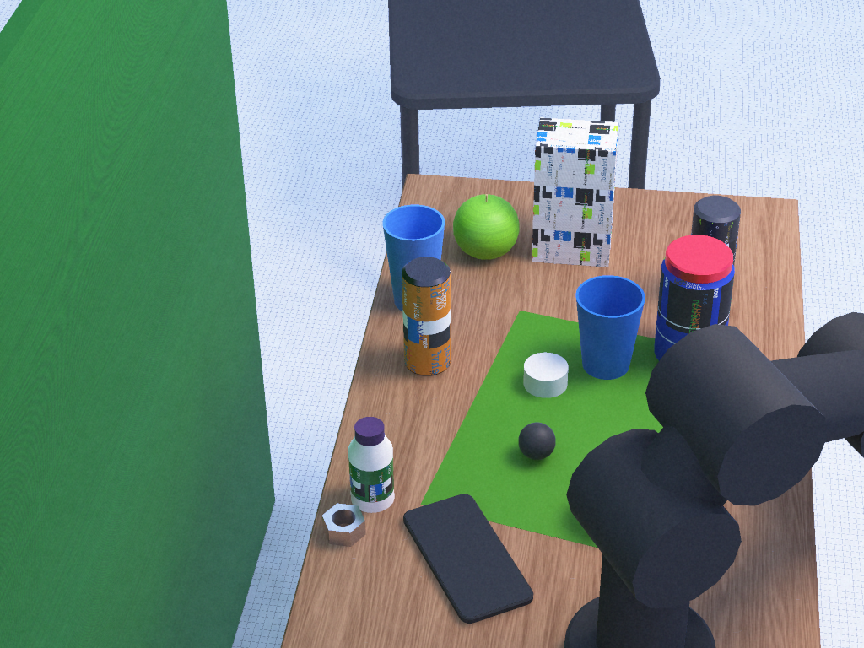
Say how far the jar located at (693, 288) is from the box located at (574, 191). Report lengths in cm. Answer in JSON.
=> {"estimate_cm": 24}
Compare the depth of the nut located at (343, 517) and the box located at (574, 191); which is closer to the camera? Answer in JSON.
=> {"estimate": "nut"}
Can you see whether point (812, 16) or point (561, 230) is farther from the camera? Answer in JSON.
=> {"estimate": "point (812, 16)"}
